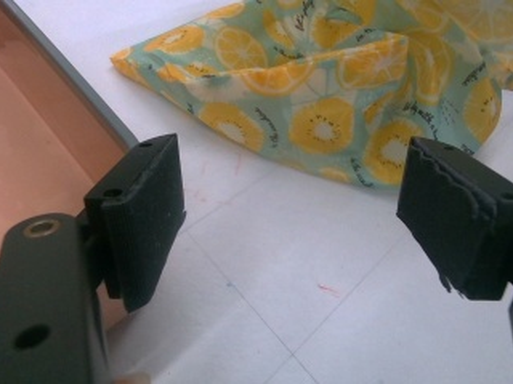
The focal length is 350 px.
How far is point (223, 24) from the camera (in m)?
0.268
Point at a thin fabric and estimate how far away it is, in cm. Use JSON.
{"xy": [319, 79], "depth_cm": 22.8}
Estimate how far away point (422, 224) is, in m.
0.099
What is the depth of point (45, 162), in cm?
21.7
